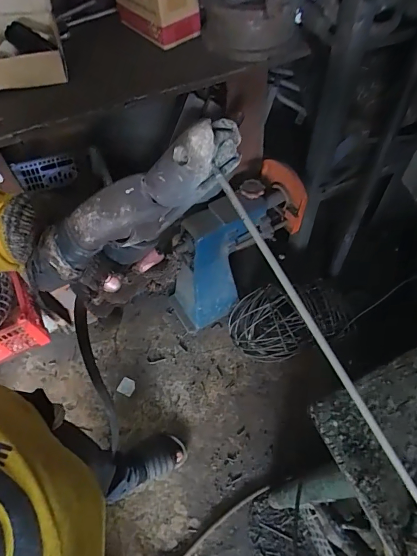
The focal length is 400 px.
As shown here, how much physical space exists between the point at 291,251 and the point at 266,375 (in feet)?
1.617

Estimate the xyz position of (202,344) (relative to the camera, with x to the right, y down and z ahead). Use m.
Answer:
(-0.019, 0.224, 1.335)

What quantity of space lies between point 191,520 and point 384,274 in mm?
1004

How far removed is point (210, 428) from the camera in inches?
46.66

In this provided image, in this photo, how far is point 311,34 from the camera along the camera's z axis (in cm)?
98.5

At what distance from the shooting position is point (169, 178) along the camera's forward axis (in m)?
0.209

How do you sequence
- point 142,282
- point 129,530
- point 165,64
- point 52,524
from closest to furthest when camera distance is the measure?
1. point 52,524
2. point 142,282
3. point 165,64
4. point 129,530

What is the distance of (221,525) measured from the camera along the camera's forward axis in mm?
1055

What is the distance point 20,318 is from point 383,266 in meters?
1.212

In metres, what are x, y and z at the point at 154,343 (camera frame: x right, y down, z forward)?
(-0.183, 0.224, 1.344)

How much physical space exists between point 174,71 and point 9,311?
2.619 feet

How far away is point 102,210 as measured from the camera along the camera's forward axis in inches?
8.51

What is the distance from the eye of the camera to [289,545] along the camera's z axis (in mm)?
1024

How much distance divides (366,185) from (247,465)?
2.848ft

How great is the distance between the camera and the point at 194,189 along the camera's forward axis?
0.216 metres

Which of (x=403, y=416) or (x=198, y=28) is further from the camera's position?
(x=198, y=28)

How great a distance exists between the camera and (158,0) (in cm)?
83.7

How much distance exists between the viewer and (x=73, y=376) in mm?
1278

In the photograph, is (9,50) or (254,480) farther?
(254,480)

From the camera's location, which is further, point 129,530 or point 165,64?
point 129,530

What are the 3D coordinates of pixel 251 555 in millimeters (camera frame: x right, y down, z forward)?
(111, 713, 1022)

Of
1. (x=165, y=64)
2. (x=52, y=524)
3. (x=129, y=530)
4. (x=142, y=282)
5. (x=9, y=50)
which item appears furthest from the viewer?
(x=129, y=530)

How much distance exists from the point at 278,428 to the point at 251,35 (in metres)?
1.027
